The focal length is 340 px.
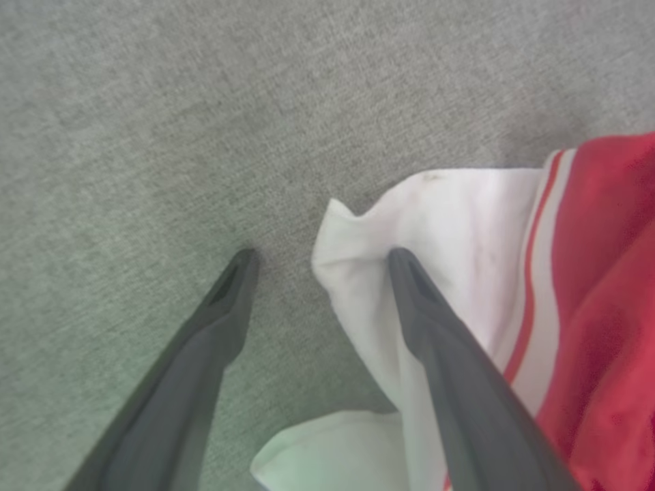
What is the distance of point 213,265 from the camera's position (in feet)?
0.311

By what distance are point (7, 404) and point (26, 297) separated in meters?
0.032

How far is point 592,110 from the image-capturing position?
10.6 centimetres

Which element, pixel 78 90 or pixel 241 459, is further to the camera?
pixel 241 459

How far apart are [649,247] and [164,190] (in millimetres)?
113

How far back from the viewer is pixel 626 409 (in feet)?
0.225

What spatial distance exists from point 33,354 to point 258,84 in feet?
0.316

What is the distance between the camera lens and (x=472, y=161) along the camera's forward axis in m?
0.102

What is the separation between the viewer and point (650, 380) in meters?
0.065

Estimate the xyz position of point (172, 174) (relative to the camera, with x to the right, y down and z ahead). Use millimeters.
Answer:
(-41, -19, 90)

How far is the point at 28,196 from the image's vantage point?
85mm

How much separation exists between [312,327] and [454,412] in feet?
0.163

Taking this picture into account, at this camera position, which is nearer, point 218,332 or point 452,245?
point 218,332

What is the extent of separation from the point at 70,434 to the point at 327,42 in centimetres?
13.3

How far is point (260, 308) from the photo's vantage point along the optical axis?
0.099m

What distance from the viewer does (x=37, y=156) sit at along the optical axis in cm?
8.4

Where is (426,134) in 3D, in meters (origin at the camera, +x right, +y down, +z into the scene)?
(0.030, -0.034, 0.098)

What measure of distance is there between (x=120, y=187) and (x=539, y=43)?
0.434 feet

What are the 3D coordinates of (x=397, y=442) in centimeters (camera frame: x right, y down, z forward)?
(2.3, 6.6, 11.1)

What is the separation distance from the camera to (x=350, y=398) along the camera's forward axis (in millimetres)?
108
